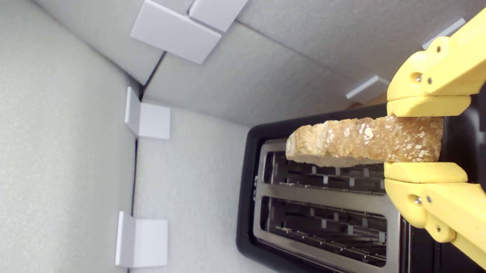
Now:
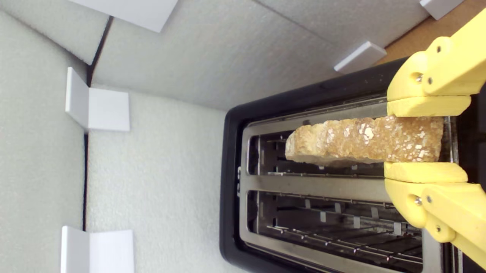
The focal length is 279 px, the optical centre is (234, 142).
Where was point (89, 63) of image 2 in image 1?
[143, 83]
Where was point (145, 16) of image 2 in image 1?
[192, 52]
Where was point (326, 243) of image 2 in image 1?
[321, 242]
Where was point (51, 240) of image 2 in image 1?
[111, 220]
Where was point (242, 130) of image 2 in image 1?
[261, 146]
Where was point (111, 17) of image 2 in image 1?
[165, 52]
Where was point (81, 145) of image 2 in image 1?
[133, 149]
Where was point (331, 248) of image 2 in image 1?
[324, 246]
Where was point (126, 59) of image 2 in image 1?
[172, 82]
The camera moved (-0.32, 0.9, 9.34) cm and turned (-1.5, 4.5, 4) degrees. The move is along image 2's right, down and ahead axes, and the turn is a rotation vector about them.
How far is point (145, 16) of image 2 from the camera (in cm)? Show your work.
In image 1: (192, 52)
Lens distortion: small
Without the rotation = (192, 52) rotated by (1.5, -4.5, -4) degrees = (162, 46)
Shift in y = 46 − 16 = 30 px
Pixels from centre = 46 − 142 = -96 px
Depth = (focal length × move down − pixels from centre × move ahead) / shift = (279 × 0.9 − (-96) × 9.34) / 30 = (251.1 − (-896.64)) / 30 = 1147.74 / 30 = 38.3 cm
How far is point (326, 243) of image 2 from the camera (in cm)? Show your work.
In image 1: (321, 242)
Lens distortion: small
Without the rotation = (321, 242) rotated by (1.5, -4.5, -4) degrees = (303, 226)
Shift in x = 303 − 326 = -23 px
Pixels from centre = 303 − 234 = 69 px
Depth = (focal length × move right − pixels from centre × move ahead) / shift = (279 × (-0.32) − 69 × 9.34) / (-23) = (-89.28 − 644.46) / (-23) = -733.74 / (-23) = 31.9 cm
